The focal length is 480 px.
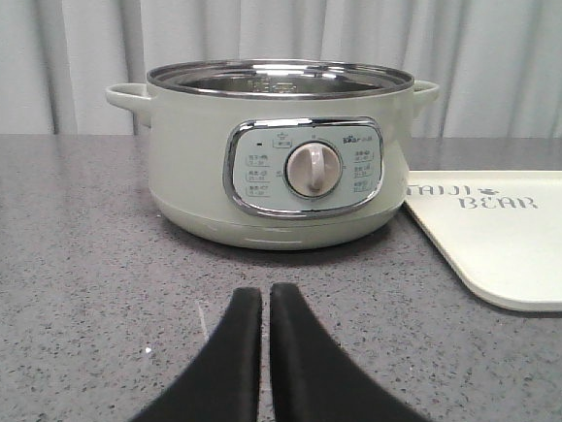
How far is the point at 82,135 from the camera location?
2.466 ft

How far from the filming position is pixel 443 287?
14.34 inches

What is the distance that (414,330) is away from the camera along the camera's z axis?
0.317 metres

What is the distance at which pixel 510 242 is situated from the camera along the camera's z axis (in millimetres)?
425

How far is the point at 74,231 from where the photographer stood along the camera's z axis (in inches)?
17.14

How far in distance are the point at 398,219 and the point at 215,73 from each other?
246 mm

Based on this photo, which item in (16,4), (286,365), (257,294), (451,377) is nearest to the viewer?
(286,365)

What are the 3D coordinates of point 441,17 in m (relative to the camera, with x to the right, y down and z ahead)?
(0.238, -0.289, 0.724)

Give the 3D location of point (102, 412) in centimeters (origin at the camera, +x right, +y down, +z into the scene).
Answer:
(-9.1, 10.3, 24.7)

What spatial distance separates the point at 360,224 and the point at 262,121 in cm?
11.8

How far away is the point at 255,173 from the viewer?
342 millimetres

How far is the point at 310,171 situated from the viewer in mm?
339

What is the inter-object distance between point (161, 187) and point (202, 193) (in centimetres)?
5.4

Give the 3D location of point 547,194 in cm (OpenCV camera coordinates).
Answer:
(28.9, -1.8, 53.7)

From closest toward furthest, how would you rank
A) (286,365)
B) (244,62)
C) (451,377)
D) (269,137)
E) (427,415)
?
(286,365)
(427,415)
(451,377)
(269,137)
(244,62)

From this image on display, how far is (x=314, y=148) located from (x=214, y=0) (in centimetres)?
47.6

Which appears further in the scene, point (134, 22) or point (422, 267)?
point (134, 22)

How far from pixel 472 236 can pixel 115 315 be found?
0.996ft

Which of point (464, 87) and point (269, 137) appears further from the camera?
point (464, 87)

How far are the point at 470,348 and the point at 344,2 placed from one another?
54.8 centimetres

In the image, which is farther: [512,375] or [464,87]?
[464,87]

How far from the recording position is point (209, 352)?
85mm

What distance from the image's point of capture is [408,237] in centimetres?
44.0
